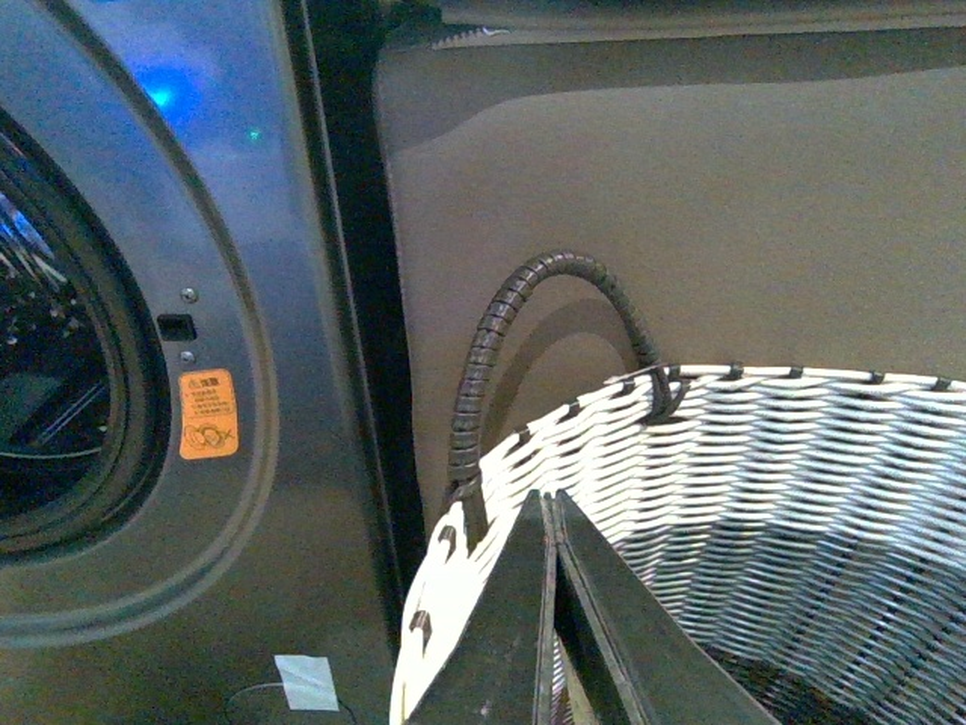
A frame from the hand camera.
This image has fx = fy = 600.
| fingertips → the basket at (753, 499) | 320 millimeters |
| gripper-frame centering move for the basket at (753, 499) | right 159 millimeters, down 186 millimeters |
